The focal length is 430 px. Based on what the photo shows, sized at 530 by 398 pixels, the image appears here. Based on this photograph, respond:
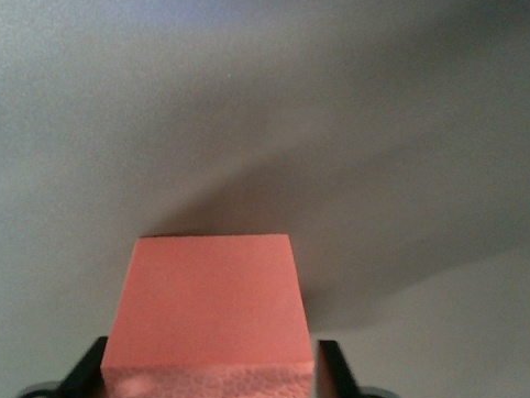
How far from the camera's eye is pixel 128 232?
0.525ft

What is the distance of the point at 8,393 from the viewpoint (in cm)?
20.6

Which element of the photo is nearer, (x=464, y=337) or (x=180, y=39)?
(x=180, y=39)

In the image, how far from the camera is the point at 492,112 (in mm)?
144

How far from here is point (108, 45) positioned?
12.5 cm

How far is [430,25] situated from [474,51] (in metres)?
0.017

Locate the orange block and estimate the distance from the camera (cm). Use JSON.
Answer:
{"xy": [207, 323], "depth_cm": 12.3}

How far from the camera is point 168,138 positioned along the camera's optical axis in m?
0.142

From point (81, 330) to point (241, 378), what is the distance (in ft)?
0.343

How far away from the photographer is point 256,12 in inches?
4.84

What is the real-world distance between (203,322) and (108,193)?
0.060 m

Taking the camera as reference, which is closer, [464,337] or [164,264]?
[164,264]

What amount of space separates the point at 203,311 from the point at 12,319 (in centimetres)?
10.7

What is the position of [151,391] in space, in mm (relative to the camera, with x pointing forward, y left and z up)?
(113, 31, -52)

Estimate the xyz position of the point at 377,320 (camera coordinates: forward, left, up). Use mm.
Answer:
(194, -51, -55)

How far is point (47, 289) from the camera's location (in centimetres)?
17.2

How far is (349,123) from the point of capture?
0.467 feet

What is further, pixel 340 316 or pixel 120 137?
pixel 340 316
